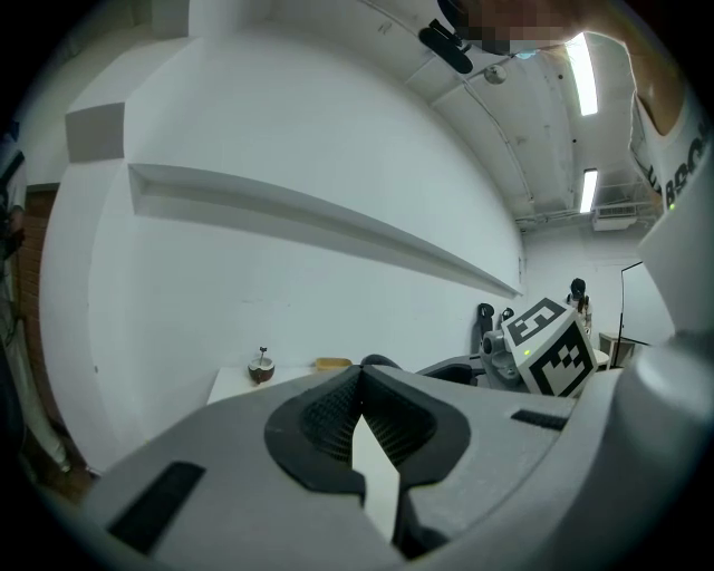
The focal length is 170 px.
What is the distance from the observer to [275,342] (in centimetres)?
69.8

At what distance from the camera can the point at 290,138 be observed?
580mm

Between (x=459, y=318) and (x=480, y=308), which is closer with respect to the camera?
(x=459, y=318)

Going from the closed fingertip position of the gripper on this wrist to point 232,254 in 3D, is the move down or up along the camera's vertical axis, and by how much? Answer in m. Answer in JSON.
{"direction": "up", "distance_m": 0.172}

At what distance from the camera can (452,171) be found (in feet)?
4.39

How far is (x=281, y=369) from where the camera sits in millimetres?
681

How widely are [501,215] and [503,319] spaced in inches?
70.59

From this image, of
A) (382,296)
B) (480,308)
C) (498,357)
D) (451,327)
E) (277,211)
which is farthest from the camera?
(480,308)

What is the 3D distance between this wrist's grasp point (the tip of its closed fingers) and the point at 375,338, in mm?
933

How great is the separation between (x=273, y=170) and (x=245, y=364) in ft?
2.73

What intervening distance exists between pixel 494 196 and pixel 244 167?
3.28m

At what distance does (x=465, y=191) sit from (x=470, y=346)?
5.780 ft

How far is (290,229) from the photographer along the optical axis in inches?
29.29

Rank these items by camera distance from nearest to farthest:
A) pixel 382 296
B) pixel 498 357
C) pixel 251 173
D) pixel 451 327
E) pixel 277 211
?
pixel 498 357, pixel 251 173, pixel 277 211, pixel 382 296, pixel 451 327

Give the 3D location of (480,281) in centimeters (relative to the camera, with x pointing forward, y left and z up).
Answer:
(187.3, -152.8, 1.3)

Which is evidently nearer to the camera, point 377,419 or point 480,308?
point 377,419

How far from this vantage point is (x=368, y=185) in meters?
0.80

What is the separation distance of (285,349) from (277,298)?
24.5cm

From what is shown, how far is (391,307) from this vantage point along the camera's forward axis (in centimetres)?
106.0

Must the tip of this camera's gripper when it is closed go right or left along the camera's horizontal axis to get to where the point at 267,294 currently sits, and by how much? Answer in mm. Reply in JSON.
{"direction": "left", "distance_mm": 417}

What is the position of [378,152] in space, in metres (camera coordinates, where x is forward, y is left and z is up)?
(0.846, -0.112, 0.772)

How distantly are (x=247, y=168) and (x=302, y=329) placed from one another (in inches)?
28.77

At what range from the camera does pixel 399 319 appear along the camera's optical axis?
43.38 inches

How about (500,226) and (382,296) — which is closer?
(382,296)

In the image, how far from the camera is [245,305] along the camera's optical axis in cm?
64.0

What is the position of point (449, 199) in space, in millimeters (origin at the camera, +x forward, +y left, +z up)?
(1238, -751, 706)

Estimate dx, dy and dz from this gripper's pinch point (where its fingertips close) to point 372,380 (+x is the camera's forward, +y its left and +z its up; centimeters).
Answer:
(-2.2, 0.1, -0.3)
